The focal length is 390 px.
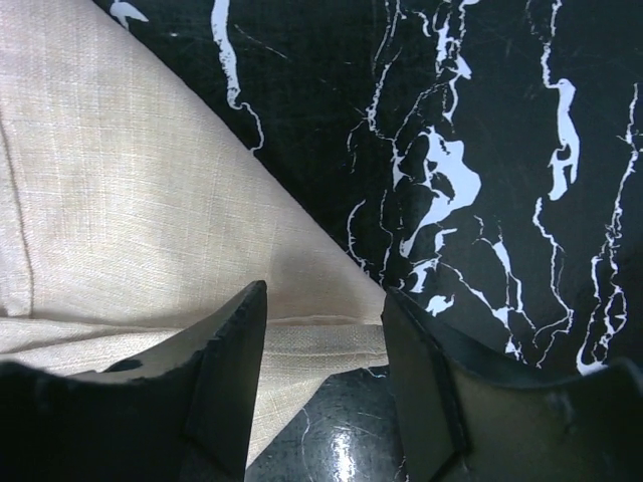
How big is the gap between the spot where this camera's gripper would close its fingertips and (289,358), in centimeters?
3.3

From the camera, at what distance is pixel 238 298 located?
0.421 ft

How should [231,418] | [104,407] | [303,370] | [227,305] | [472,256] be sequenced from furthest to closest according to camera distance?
[472,256]
[303,370]
[227,305]
[231,418]
[104,407]

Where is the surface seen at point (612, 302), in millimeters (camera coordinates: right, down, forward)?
(146, 29, 198)

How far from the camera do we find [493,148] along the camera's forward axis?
174 millimetres

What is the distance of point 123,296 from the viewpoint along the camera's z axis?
0.550 feet

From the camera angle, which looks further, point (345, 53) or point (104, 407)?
point (345, 53)

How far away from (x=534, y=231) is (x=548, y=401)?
0.164 meters

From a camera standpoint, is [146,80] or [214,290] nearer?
[146,80]

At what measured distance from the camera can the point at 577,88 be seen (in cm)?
16.9

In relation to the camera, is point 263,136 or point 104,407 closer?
point 104,407

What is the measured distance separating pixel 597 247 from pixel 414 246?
0.091m

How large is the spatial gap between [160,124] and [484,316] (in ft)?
0.562

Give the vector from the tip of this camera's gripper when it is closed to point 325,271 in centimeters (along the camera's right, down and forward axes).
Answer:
(0.2, -0.8, 1.9)

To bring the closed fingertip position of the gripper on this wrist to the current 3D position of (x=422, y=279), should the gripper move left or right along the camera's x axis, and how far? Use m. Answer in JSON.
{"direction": "right", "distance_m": 0.048}

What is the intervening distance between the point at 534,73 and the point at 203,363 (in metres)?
0.173

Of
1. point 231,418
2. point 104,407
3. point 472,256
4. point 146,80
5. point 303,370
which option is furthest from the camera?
point 472,256

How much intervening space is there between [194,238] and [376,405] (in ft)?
0.418

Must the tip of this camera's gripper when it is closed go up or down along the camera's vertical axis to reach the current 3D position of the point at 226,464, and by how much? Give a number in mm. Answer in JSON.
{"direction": "down", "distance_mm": 30}

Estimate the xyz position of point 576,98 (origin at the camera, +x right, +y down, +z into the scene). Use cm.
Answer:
(11.0, -6.4, 17.0)

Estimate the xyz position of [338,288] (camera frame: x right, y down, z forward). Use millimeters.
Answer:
(5, 19, 170)

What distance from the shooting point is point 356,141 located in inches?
6.68

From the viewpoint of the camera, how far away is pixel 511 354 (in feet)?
0.668

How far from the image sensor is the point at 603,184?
0.181 meters

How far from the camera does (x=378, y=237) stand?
0.182 m

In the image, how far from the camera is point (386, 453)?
0.216m
